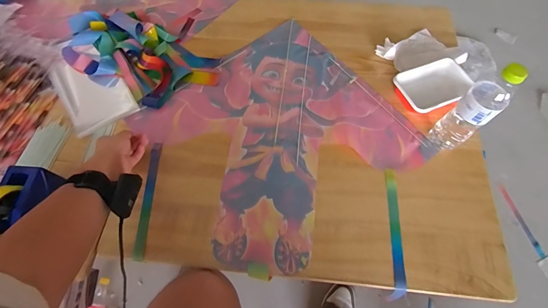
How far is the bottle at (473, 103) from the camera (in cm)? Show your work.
Edges: (435, 148), (520, 63)
Physical span ≈ 23.6 cm
Apparent span = √((520 - 435)² + (148 - 63)²) = 120 px
Focal length ≈ 290 px
Distance = focal length · physical span / apparent span = 290 · 23.6 / 120 = 57.0 cm
